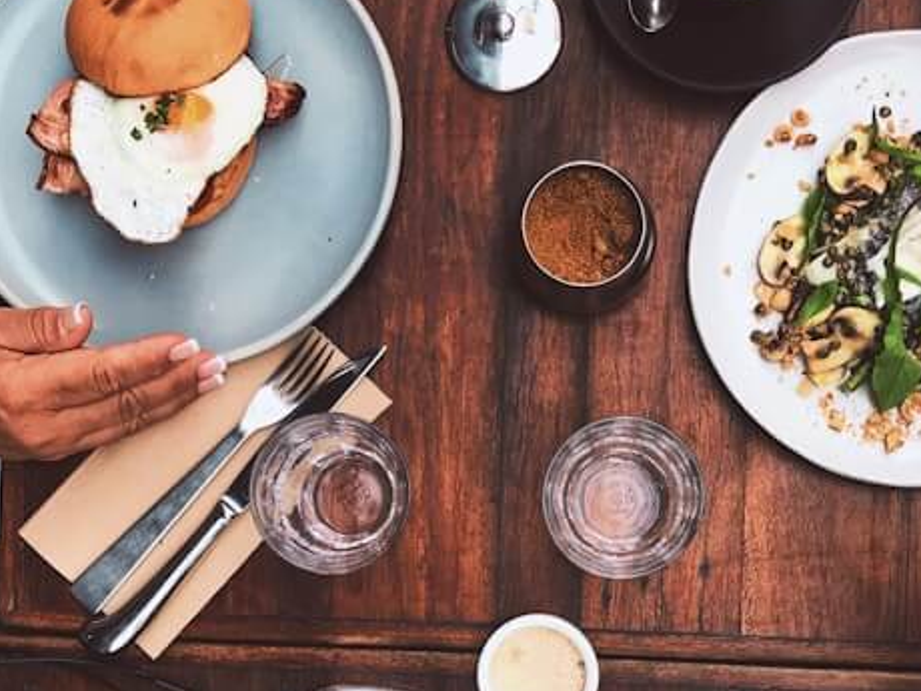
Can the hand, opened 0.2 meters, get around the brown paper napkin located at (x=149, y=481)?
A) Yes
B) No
A

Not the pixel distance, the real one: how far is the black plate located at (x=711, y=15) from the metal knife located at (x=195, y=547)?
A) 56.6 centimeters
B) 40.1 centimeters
B

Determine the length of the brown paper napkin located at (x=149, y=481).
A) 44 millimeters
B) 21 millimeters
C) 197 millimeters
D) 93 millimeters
C

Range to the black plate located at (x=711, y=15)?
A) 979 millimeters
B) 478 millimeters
A

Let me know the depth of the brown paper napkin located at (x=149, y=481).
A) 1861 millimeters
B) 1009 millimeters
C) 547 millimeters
B

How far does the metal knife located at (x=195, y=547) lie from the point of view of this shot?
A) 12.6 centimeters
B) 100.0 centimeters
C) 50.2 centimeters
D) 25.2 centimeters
B

